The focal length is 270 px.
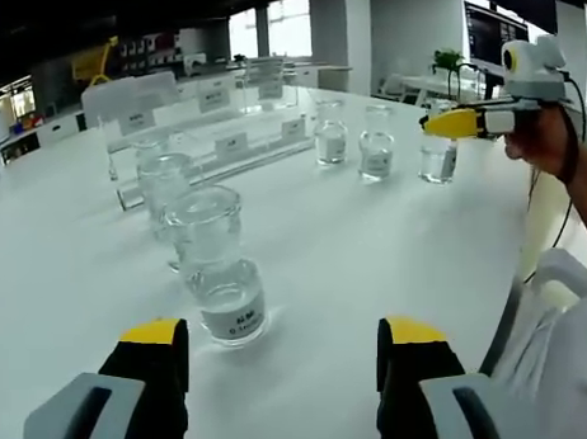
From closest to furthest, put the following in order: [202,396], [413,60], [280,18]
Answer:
[202,396] → [413,60] → [280,18]

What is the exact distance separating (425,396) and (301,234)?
199 millimetres

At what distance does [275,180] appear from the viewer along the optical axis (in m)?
0.340

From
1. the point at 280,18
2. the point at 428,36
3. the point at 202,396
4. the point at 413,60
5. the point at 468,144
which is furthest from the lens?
the point at 280,18

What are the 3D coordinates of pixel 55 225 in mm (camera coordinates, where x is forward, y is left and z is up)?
(255, 318, -19)

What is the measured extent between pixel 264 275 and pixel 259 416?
110 mm

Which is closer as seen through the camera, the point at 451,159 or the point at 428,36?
the point at 451,159

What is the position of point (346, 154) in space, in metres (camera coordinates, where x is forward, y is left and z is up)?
(0.412, -0.084, 0.102)

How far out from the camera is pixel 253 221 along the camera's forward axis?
0.266 metres

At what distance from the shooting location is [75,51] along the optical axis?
2953mm

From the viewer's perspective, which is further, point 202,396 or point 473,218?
point 473,218

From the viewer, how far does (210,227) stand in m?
0.114

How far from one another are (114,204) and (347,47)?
4099 mm

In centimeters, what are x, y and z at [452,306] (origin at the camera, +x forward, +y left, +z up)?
(16.6, -11.7, -6.7)

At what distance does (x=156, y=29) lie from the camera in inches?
148.89

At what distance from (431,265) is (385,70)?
525.1cm

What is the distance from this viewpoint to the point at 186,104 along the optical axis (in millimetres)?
330

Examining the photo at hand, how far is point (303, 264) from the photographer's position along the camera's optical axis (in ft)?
0.706

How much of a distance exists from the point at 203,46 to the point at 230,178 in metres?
5.694

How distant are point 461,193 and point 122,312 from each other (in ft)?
1.261

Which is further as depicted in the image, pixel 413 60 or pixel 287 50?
pixel 287 50

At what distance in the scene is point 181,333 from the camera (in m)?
0.098

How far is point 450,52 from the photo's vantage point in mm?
2012
